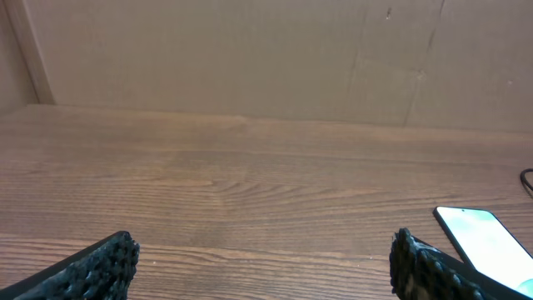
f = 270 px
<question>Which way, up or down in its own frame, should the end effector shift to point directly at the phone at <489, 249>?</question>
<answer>down</answer>
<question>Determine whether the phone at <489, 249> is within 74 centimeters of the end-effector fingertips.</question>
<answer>yes</answer>
